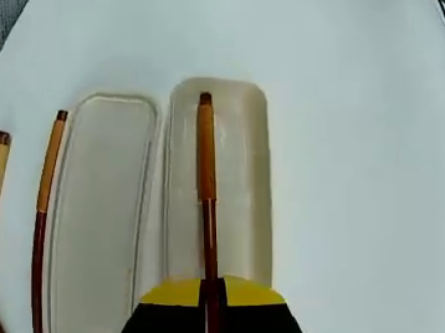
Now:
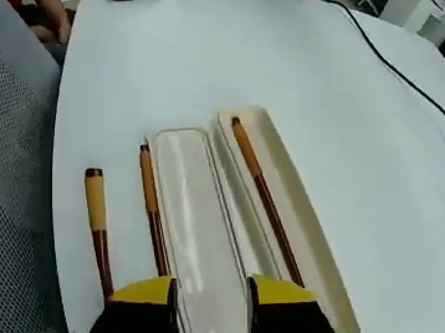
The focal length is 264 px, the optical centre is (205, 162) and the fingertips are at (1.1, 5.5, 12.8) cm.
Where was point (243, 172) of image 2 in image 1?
[187, 177]
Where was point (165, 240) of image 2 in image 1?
[45, 252]
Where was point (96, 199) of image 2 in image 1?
out of view
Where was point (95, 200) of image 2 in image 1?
out of view
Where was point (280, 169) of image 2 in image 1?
[253, 192]
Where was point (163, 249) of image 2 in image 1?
[40, 264]
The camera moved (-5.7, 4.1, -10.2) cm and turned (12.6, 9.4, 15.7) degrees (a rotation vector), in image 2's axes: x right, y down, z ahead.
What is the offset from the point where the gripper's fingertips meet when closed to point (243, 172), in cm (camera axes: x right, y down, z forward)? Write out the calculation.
Same point in image 1: (187, 177)
Lens distortion: small
Without the rotation = (187, 177) rotated by (-12.6, -9.4, -15.7) degrees = (155, 248)
Disparity in x = 155 - 243 = -88 px
Pixels from centre = 155 - 205 = -50 px
Depth = (focal length × move right - pixels from centre × move ahead) / disparity = (264 × (-5.7) - (-50) × (-10.2)) / (-88) = (-1504.8 - 510) / (-88) = -2014.8 / (-88) = 22.9 cm
Right of the camera = (x - centre x) × depth / focal length = (243 - 205) × 22.9 / 264 = 3.3 cm
Down from the camera = (y - centre y) × depth / focal length = (172 - 162) × 22.9 / 264 = 0.9 cm
Offset = (right, down, depth) - fingertips = (3.3, 0.9, 22.9) - (1.1, 5.5, 12.8) = (2.2, -4.6, 10.1) cm
Between the fingers? no
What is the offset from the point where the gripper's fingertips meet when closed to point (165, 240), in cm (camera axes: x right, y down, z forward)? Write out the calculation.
Same point in image 1: (45, 252)
Lens distortion: too large to triangulate
Depth ≈ 19.7 cm
Right of the camera ≈ -3.1 cm
Down from the camera ≈ 6.1 cm
Offset = (right, down, depth) - fingertips = (-3.1, 6.1, 19.7) - (1.1, 5.5, 12.8) = (-4.2, 0.6, 6.9) cm
Between the fingers? no
